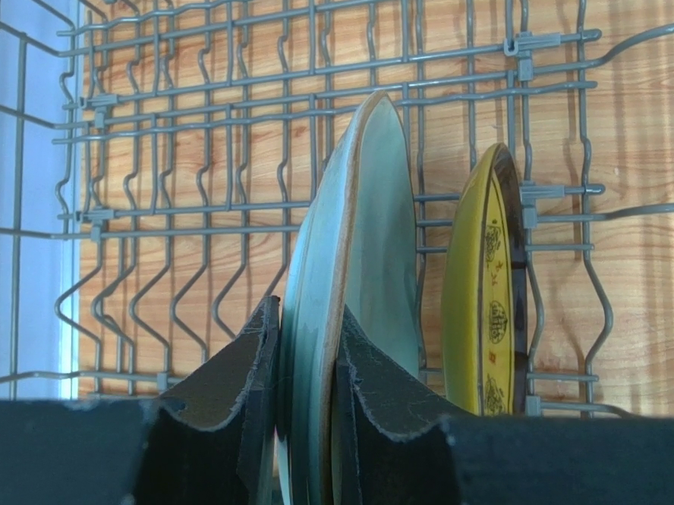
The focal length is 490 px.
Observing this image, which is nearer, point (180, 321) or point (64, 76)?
point (180, 321)

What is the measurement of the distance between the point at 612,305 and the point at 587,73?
13.1 centimetres

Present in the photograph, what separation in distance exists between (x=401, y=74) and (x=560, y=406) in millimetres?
214

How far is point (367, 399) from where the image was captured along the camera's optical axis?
0.076 meters

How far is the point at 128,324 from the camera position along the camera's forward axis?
34.8 centimetres

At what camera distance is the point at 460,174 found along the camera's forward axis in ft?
0.973

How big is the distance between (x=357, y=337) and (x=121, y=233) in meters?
0.290

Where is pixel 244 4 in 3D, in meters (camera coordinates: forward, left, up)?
(0.336, 0.064, 0.172)

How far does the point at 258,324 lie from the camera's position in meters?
0.116

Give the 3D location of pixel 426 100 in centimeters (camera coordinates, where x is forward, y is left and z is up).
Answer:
(30.0, -5.3, 9.2)

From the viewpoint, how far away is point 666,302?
269 millimetres

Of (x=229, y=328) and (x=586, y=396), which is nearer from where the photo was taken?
(x=586, y=396)

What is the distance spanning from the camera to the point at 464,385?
0.163m

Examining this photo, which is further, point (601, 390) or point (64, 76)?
point (64, 76)

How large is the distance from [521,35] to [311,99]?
129mm

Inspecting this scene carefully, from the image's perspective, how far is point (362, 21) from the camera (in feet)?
1.037

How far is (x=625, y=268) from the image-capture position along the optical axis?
0.274m
